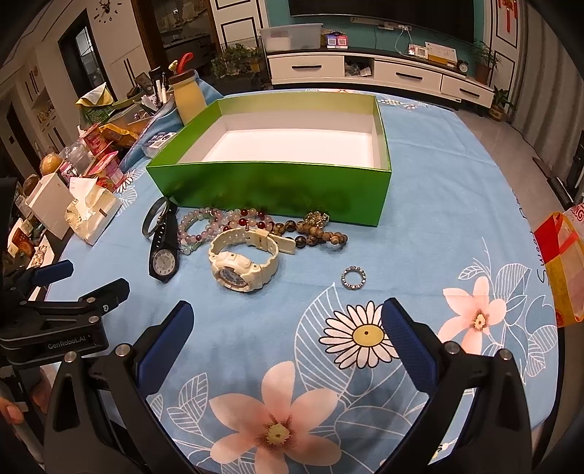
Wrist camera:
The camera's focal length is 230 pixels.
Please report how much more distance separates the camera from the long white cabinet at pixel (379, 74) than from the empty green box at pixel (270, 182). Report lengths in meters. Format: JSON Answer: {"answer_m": 1.111}
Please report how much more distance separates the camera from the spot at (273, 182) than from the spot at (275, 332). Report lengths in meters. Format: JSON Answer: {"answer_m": 0.031}
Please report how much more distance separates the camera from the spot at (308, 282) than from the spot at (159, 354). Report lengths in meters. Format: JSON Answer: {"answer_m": 0.129}
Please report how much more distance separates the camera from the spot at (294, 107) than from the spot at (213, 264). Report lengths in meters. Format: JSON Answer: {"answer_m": 0.144}
